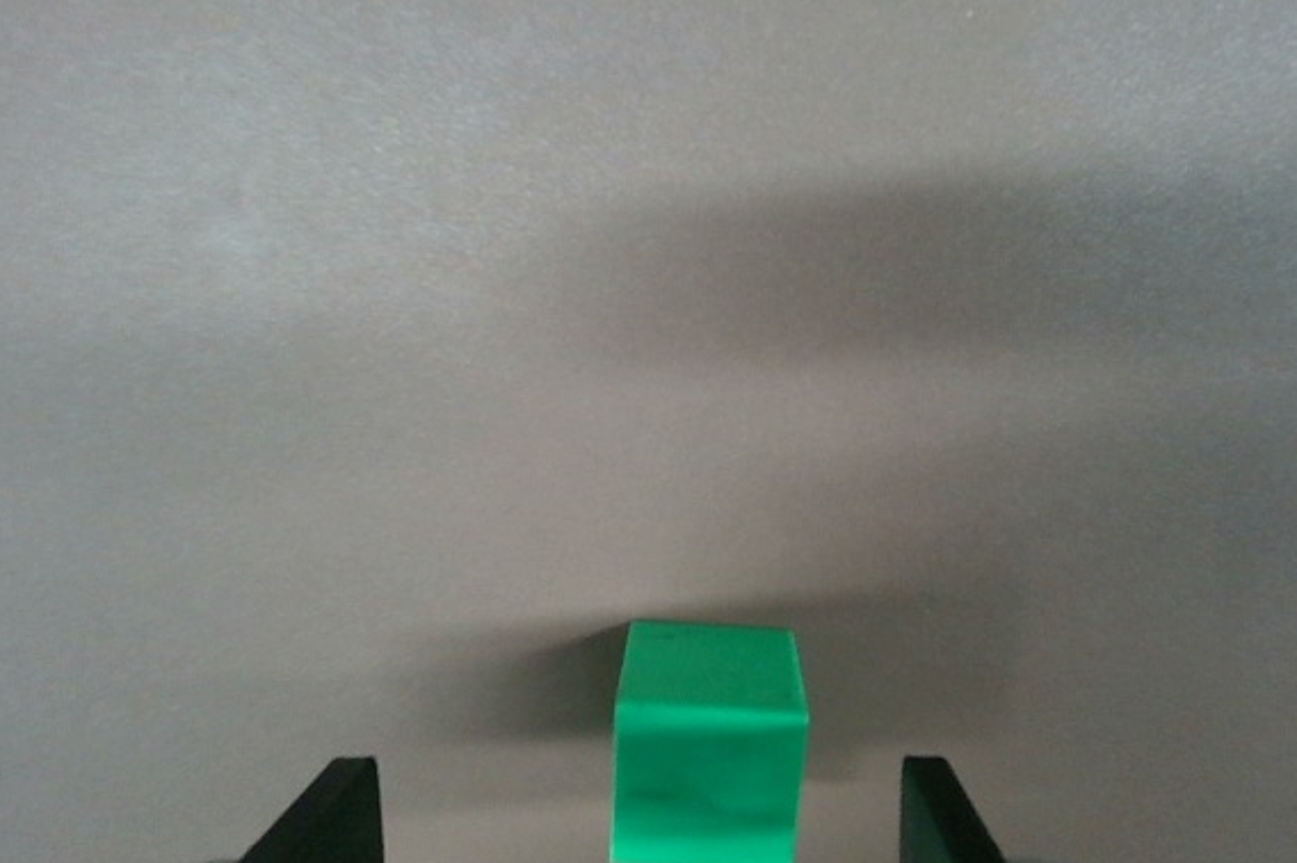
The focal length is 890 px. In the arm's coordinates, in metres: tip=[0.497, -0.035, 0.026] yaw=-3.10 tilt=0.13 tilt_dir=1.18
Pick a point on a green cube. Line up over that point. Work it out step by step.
Green cube: pixel (709, 745)
Going straight down, the gripper lands at: (643, 814)
Error right in the picture ≈ 0.013 m
Error up in the picture ≈ 0.014 m
Picture right, in the arm's axes = (cos(yaw), sin(yaw)) = (cos(-3.10), sin(-3.10)) = (-0.999, -0.042)
Picture up, in the arm's axes = (-sin(yaw), cos(yaw)) = (0.042, -0.999)
Move = error right × picture right + error up × picture up = 0.013 × (-0.999, -0.042) + 0.014 × (0.042, -0.999) = (-0.012, -0.015) m
New position = tip + move = (0.497, -0.035) + (-0.012, -0.015) = (0.485, -0.050) m
Distance to move = √((-0.012)² + (-0.015)²) = 0.019 m
Lined up before the move (within 0.02 m)? 0.019 < 0.02, so yes
